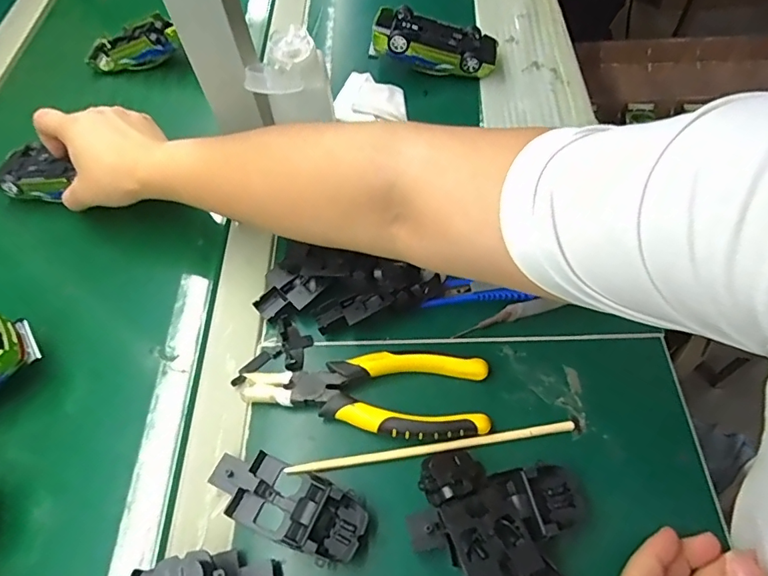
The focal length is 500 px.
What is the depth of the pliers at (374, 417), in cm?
34.5
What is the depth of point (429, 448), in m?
0.325
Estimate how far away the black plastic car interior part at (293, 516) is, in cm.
30.9
